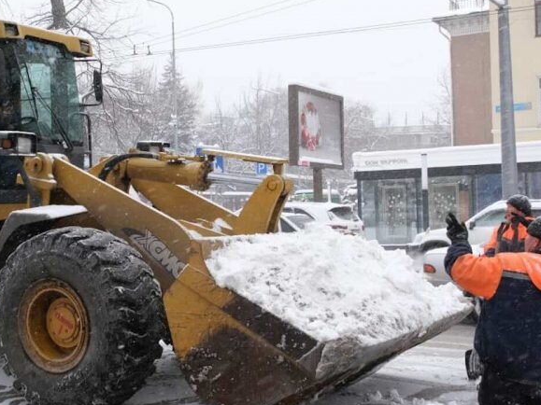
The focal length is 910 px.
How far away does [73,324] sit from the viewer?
21.5ft

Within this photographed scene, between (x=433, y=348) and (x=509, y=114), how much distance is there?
29.3 ft

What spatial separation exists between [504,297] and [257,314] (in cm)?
151

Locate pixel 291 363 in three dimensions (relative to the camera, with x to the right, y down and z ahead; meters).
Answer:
(0.12, 0.96, 5.48)

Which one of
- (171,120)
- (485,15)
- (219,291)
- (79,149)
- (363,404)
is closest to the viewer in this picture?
(219,291)

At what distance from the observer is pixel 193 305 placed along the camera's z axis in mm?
5852

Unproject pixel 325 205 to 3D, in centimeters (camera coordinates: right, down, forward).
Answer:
(122, 7, 2077)

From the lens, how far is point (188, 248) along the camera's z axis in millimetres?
6442

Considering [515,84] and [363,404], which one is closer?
[363,404]

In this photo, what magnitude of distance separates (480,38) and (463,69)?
1.44m

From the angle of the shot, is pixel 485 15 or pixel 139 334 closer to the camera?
pixel 139 334

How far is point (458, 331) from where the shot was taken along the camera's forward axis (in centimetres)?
1217

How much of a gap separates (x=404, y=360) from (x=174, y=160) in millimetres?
3200

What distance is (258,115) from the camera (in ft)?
226

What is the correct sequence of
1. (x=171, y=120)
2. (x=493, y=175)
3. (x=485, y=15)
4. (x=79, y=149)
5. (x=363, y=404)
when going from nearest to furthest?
(x=363, y=404) < (x=79, y=149) < (x=493, y=175) < (x=171, y=120) < (x=485, y=15)

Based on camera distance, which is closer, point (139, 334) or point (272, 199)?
point (139, 334)

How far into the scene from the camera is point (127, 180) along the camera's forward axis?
8107 mm

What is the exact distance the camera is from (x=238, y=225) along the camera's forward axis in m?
7.64

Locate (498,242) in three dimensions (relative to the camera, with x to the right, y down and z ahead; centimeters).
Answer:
(198, 35, 825)

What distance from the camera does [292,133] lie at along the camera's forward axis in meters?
23.3

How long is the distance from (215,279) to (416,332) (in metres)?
1.42

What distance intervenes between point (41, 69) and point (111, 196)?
1.81 meters

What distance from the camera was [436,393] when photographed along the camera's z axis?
25.1 feet
